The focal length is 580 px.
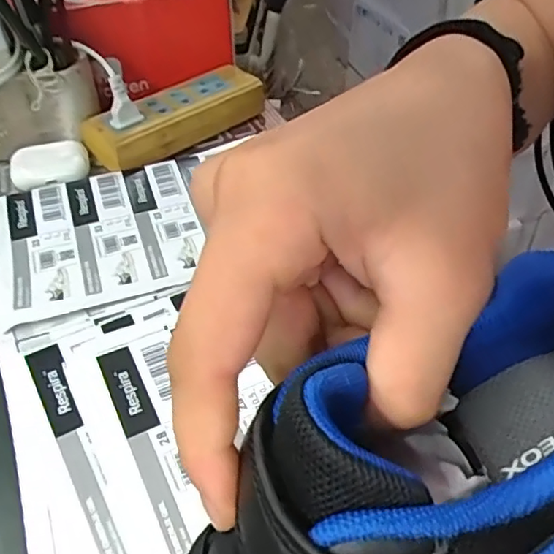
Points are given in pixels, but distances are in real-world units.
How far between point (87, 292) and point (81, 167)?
0.136m

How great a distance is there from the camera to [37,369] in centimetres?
31.8

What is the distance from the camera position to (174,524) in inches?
10.50

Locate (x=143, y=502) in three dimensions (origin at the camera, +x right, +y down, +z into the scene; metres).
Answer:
(-0.062, 0.105, 0.271)

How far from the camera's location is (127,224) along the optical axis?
42.3 centimetres

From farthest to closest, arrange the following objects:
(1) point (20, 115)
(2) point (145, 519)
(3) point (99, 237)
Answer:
1. (1) point (20, 115)
2. (3) point (99, 237)
3. (2) point (145, 519)

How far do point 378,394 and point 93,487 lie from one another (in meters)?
0.190

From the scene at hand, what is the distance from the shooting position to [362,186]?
13.4cm

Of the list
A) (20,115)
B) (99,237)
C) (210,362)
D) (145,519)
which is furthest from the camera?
(20,115)

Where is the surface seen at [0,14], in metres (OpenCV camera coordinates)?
(-0.194, -0.184, 0.409)

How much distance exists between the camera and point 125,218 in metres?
0.427

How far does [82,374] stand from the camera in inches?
12.44

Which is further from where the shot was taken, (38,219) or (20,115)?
(20,115)

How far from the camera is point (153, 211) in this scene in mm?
431

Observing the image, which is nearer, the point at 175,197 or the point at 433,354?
the point at 433,354

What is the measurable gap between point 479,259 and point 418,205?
20 millimetres

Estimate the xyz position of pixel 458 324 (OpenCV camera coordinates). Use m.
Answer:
(0.043, 0.011, 0.139)

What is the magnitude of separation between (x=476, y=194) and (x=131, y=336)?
0.240 meters

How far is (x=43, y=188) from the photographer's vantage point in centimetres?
44.5

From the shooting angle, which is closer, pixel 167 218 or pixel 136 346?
pixel 136 346

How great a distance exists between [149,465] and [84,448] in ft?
0.117

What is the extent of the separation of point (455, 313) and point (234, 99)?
411 mm

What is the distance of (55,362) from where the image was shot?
32.1 centimetres
